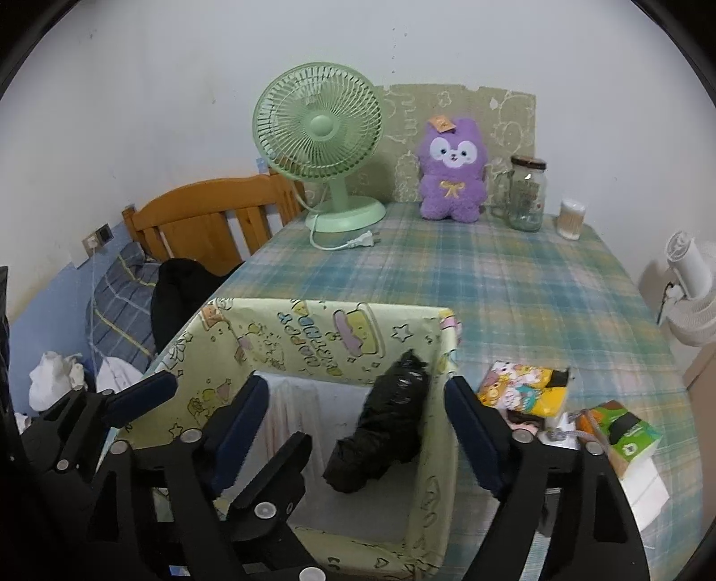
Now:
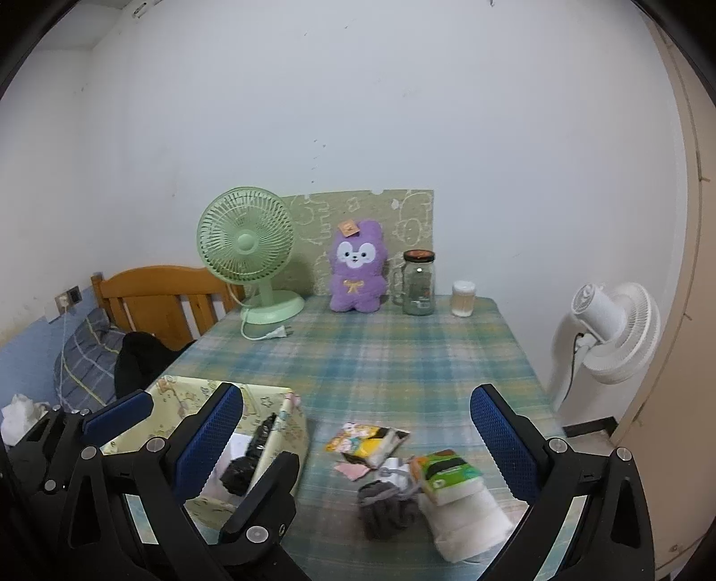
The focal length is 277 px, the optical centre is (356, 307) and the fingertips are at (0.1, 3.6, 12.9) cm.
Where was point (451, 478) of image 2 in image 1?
[640, 441]
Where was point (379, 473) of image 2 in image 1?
[548, 437]
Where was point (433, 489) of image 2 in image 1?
[624, 456]
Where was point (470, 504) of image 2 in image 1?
[640, 472]
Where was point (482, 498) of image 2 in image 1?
[648, 463]
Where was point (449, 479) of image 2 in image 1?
[639, 443]
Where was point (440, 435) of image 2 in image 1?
[593, 380]
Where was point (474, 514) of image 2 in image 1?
[644, 485]
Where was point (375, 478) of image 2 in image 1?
[544, 443]
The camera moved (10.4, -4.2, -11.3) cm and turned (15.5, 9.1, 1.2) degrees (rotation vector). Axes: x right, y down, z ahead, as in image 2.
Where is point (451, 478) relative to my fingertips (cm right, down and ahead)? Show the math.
Match in image 1: (640, 441)
Lens distortion: too large to triangulate
Depth: about 21.4 cm
Right of the camera: about 9.1 cm
Down from the camera: about 16.2 cm
From the fingertips = (right, down, depth) - fingertips = (9.1, 16.2, 21.4) - (0.1, 3.6, 12.9) = (9.0, 12.6, 8.5) cm
Between the fingers? no
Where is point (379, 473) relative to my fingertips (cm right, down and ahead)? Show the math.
Match in image 1: (548, 437)
Lens distortion: too large to triangulate
Depth: about 27.0 cm
Right of the camera: about 2.6 cm
Down from the camera: about 18.8 cm
From the fingertips = (right, down, depth) - fingertips = (2.6, 18.8, 27.0) - (0.1, 3.6, 12.9) = (2.5, 15.2, 14.1) cm
Between the fingers? no
